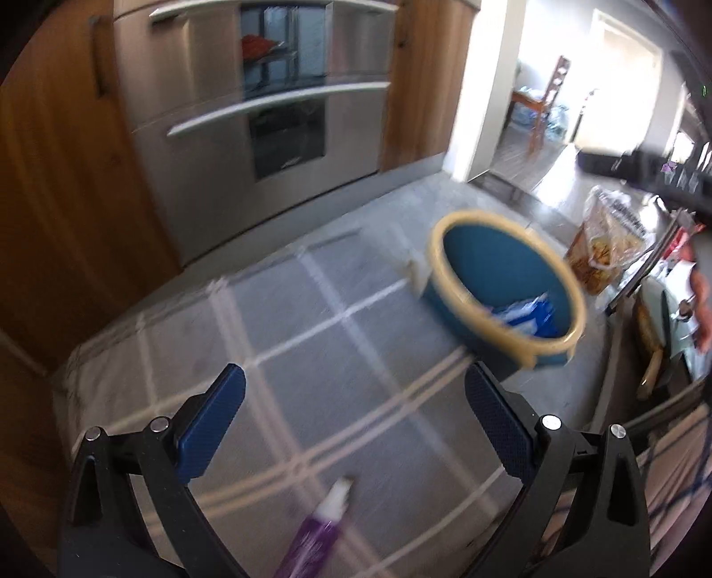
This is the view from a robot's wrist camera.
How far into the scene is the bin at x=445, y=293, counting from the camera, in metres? About 0.290 m from the camera.
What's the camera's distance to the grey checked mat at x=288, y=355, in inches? Depth: 11.1 in.
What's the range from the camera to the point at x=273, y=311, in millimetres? The point at x=273, y=311 sits about 313 mm away.
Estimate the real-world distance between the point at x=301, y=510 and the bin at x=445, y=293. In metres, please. Around 0.266 m, point to point.
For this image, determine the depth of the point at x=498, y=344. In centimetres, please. The camera is 25.5 cm from the point at x=498, y=344.
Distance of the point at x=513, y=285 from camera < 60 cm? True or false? True
